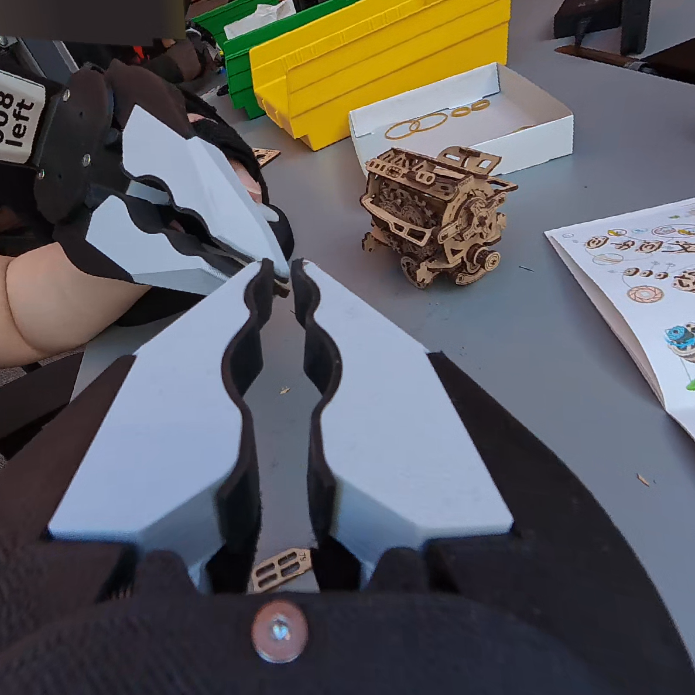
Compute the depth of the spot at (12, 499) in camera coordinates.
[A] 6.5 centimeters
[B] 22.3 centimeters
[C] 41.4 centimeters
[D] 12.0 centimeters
[A]
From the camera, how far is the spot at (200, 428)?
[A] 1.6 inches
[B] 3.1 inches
[B]
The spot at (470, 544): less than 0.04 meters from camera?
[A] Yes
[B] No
[B]
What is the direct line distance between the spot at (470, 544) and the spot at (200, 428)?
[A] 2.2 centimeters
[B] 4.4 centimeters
[B]
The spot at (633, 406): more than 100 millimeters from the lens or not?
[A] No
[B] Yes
[B]
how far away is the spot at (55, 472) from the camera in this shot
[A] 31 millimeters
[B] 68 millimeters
[B]
